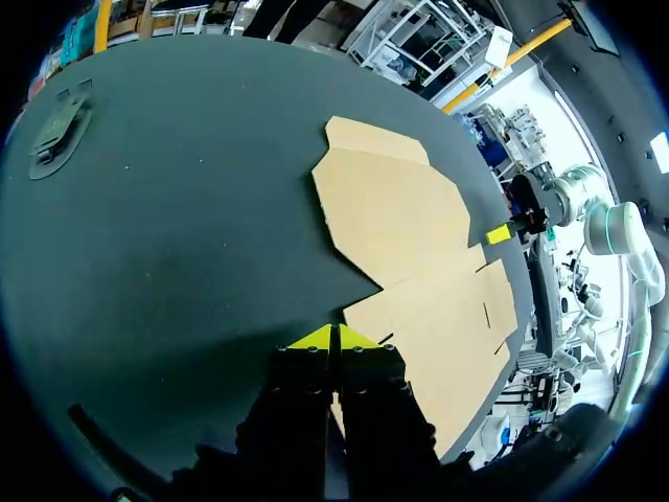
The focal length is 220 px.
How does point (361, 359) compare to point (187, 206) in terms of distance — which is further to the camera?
point (187, 206)

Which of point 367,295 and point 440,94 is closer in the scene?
point 367,295

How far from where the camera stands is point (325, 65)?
27.4cm

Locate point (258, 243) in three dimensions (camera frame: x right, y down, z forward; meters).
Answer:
(-0.049, -0.001, 0.134)

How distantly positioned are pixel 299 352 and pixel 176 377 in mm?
79

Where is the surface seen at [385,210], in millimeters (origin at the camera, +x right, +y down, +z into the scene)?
(46, -33, 203)

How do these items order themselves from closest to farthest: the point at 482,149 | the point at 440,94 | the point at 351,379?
1. the point at 351,379
2. the point at 440,94
3. the point at 482,149

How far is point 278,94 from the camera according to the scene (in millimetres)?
193

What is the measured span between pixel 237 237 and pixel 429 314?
176 mm

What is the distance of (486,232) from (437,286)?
23.8 cm

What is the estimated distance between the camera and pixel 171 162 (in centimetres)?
11.7

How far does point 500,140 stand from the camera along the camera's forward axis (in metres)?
2.95

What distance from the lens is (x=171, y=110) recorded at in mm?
125

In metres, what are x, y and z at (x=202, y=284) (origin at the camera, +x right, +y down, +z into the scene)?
(-0.076, 0.023, 0.108)

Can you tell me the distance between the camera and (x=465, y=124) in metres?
2.73

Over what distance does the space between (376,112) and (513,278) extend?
461mm

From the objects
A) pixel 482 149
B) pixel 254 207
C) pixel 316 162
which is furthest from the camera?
pixel 482 149

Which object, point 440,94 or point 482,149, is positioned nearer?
point 440,94

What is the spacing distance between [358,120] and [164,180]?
227 mm

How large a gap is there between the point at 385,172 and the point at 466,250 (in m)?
0.16

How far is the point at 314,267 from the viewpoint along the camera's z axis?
14.9cm

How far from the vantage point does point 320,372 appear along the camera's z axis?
6.8 centimetres

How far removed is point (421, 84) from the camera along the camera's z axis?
2.51m
